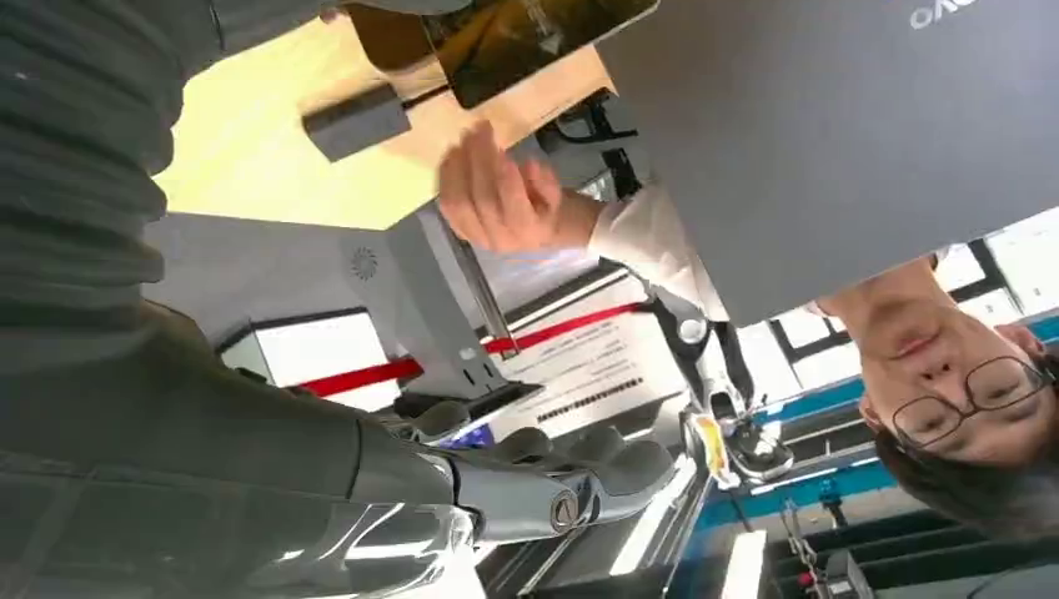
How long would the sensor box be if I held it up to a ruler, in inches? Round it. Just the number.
3
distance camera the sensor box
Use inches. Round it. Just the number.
15
